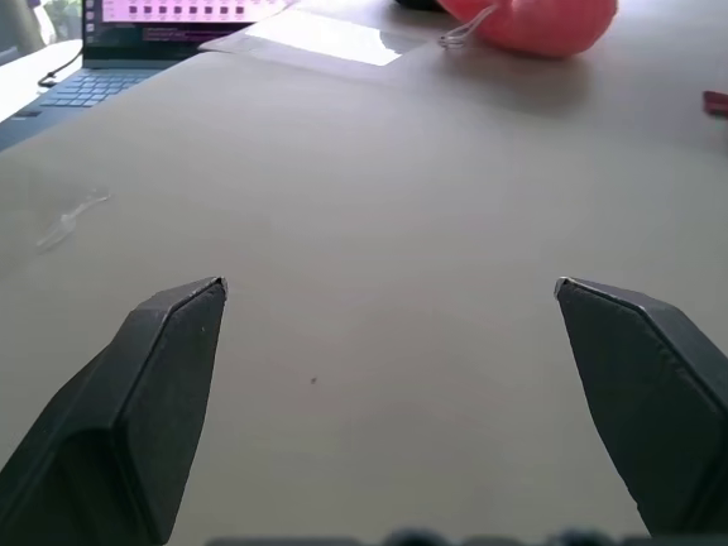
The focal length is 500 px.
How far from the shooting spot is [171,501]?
7.0 cm

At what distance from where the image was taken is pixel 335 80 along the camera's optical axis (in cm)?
32.2

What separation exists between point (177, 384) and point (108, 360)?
0.038ft

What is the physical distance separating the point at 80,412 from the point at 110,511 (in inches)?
0.55

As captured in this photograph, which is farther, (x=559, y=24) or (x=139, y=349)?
(x=559, y=24)

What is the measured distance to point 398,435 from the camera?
13.2cm

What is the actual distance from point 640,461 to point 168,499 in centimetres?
6.9

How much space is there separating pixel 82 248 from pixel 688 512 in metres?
0.209

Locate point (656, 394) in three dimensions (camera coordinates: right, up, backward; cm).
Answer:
(4.2, -1.8, -7.1)

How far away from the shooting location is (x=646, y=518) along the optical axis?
7.2cm

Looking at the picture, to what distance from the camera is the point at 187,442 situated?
77 millimetres

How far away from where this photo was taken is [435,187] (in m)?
0.224

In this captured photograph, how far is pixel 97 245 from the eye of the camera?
0.198 m

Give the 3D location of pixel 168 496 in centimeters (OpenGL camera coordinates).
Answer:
(-2.8, -3.2, -6.9)

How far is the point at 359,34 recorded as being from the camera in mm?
390

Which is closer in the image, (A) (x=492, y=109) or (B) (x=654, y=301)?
(B) (x=654, y=301)

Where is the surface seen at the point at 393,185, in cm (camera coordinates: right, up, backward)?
(1.4, 4.0, -22.7)

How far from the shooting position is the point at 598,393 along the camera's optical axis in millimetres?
86

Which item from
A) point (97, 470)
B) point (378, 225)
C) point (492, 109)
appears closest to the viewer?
point (97, 470)

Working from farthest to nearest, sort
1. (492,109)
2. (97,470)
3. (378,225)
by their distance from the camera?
(492,109) → (378,225) → (97,470)

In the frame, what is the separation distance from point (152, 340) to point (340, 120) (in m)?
0.230

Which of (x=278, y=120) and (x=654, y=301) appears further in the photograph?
(x=278, y=120)
